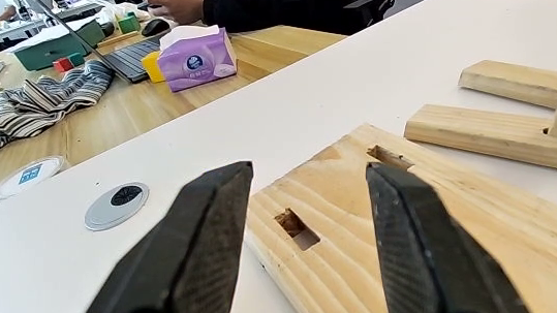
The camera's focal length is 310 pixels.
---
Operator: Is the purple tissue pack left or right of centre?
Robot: left
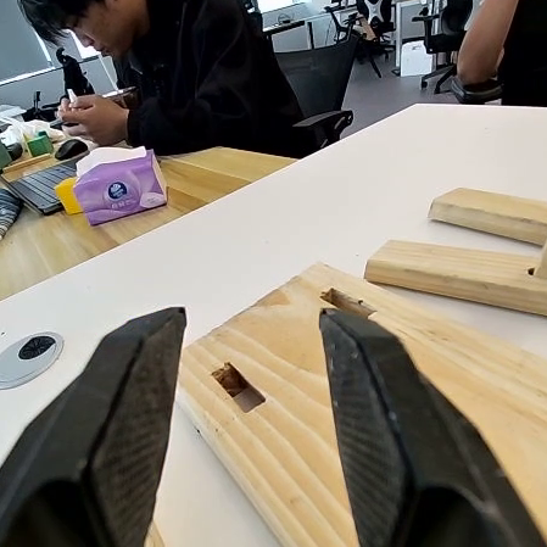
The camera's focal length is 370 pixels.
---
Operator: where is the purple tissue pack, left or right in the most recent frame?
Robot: left
